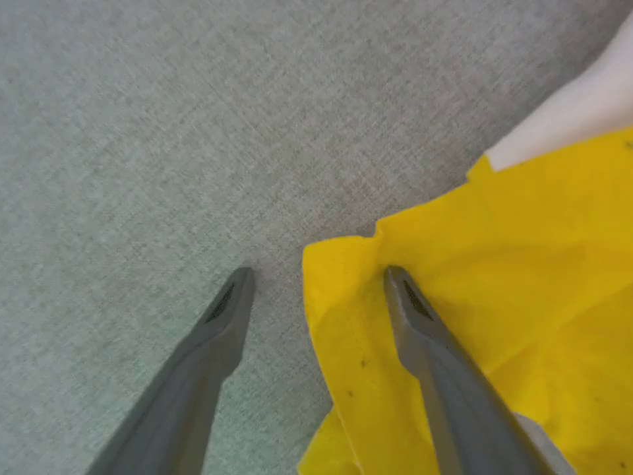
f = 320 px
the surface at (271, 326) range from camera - 95 mm
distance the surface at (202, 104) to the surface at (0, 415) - 116 mm
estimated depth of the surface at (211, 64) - 98 mm
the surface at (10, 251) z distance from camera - 96 mm
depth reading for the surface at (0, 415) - 99 mm
